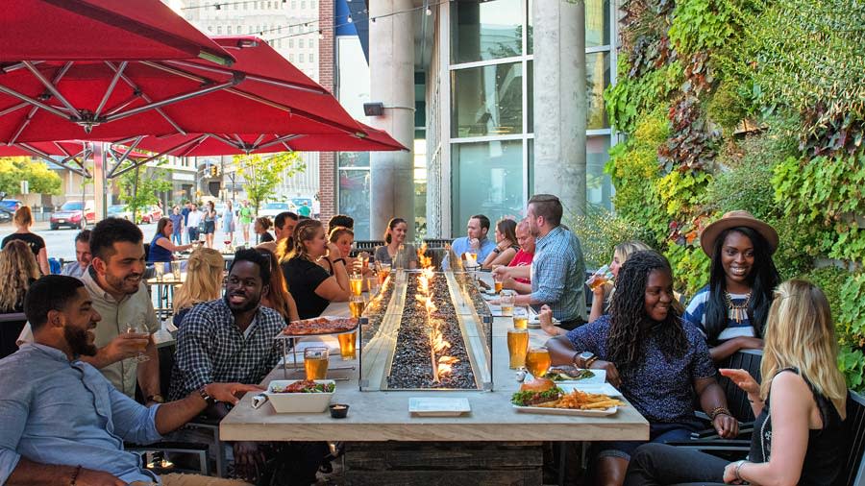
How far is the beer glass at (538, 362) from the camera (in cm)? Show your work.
Opposite edges: (538, 347), (538, 377)
Actual size ≈ 12.8 cm
Apparent size = 377 − 347 = 30 px
Focal length ≈ 890 px
Distance = focal length × actual size ÷ apparent size = 890 × 12.8 ÷ 30 = 379.7 cm
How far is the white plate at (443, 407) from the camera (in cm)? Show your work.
Opposite edges: (407, 407), (471, 407)
Actual size ≈ 23.2 cm
Apparent size = 471 − 407 = 64 px
Distance = focal length × actual size ÷ apparent size = 890 × 23.2 ÷ 64 = 322.6 cm
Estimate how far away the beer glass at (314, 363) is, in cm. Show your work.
Opposite edges: (315, 346), (315, 380)
Actual size ≈ 14.3 cm
Apparent size = 380 − 346 = 34 px
Distance = focal length × actual size ÷ apparent size = 890 × 14.3 ÷ 34 = 374.3 cm
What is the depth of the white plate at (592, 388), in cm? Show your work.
Opposite edges: (557, 385), (620, 392)
Actual size ≈ 26.0 cm
Apparent size = √((620 − 557)² + (392 − 385)²) = 63 px
Distance = focal length × actual size ÷ apparent size = 890 × 26.0 ÷ 63 = 367.3 cm
